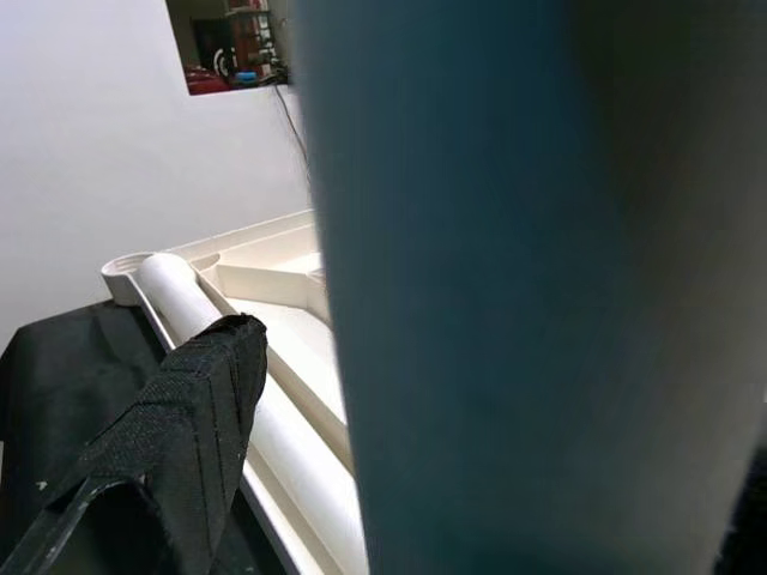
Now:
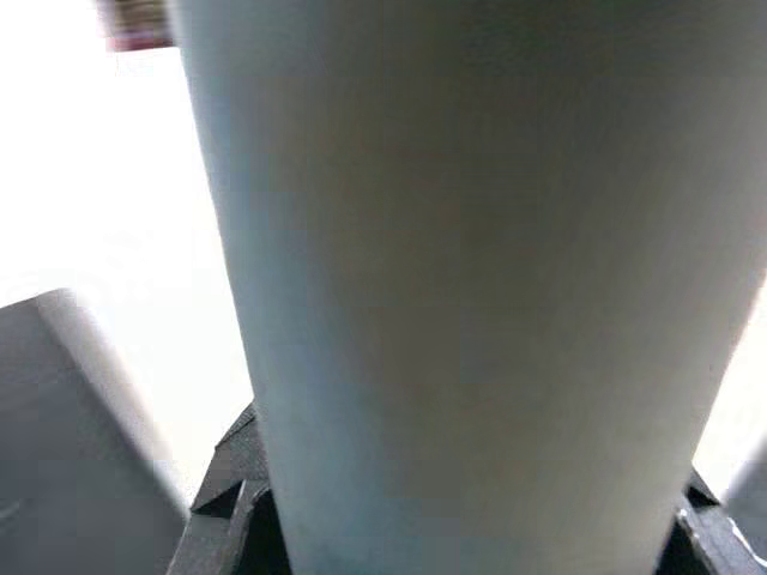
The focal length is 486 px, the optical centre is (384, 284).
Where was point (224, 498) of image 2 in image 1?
on the gripper
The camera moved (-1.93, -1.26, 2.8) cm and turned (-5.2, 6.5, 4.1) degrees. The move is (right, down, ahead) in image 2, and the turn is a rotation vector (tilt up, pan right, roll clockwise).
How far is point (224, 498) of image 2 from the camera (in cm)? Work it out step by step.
In image 1: it moves with the camera, so can't triangulate
Estimated depth: about 6.8 cm
